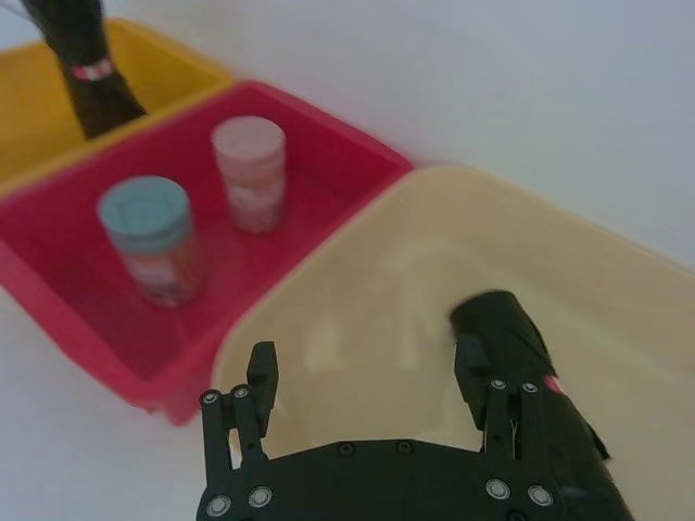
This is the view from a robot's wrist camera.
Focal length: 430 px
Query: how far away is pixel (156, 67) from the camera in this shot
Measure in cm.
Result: around 41.4 centimetres
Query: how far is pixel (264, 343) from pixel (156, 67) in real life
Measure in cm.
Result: around 36.5 centimetres
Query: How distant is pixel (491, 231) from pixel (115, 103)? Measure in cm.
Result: around 32.1 centimetres
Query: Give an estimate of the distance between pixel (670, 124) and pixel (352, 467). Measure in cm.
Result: around 23.6 centimetres
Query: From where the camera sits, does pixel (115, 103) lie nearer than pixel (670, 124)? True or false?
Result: false
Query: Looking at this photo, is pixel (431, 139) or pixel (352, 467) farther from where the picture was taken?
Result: pixel (431, 139)
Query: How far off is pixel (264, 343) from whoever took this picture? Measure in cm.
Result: around 16.9 centimetres
